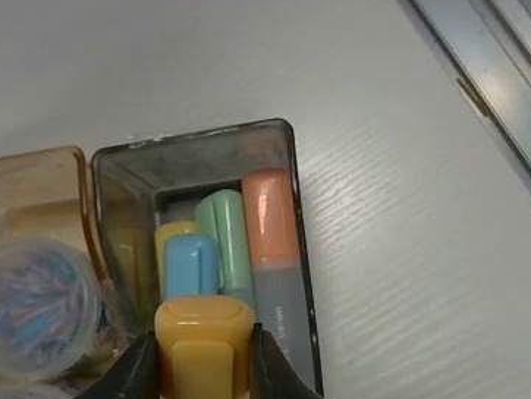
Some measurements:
**Does a band rising from the image's bottom edge touch the stubby orange plastic marker seen at (203,330) before it touches the orange cap seen at (269,213)?
A) yes B) no**
A

**A time-of-flight sensor at the camera times light round trips. Which gives the shorter round trip: the orange cap seen at (269,213) or the stubby orange plastic marker seen at (203,330)?
A) the stubby orange plastic marker B) the orange cap**
A

